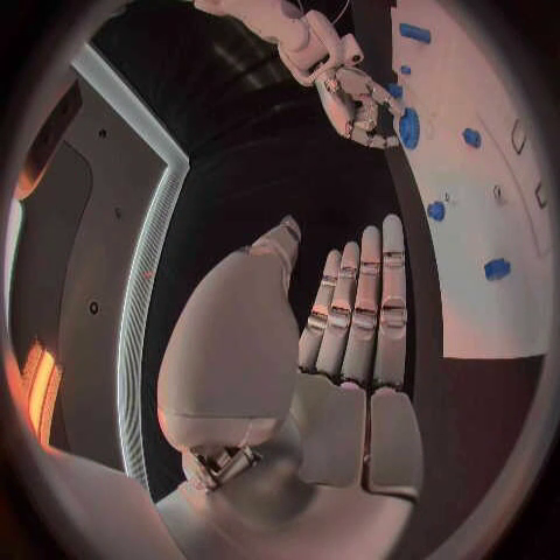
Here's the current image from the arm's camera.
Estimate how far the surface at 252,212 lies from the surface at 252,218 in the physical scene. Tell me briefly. Somewhere around 3.4 cm.
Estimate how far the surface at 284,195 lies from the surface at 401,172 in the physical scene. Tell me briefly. Somewhere around 60.6 cm.
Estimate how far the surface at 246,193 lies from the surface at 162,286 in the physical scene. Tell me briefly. Somewhere around 80.3 cm.
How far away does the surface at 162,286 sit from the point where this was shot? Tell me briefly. The surface at 162,286 sits about 95.5 cm away.
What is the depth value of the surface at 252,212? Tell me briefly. Roughly 83.0 cm.
